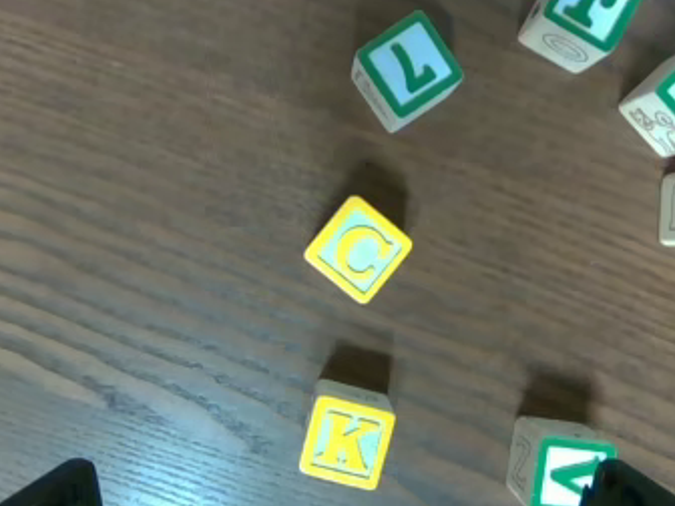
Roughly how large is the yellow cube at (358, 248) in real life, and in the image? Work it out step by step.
Actual span ≈ 2.9 cm
Edges: (333, 280), (384, 218)
Span in pixels = √((384 − 333)² + (280 − 218)²) = 80 px
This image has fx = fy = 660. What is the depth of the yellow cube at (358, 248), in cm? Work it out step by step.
Distance from the camera = focal length × actual span ÷ span in pixels = 660 × 2.9 ÷ 80 = 23.9 cm
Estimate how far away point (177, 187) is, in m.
0.27
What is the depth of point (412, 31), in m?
0.24
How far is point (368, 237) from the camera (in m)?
0.24
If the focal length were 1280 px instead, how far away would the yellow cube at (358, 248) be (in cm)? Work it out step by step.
Distance from the camera = focal length × actual span ÷ span in pixels = 1280 × 2.9 ÷ 80 = 46.4 cm
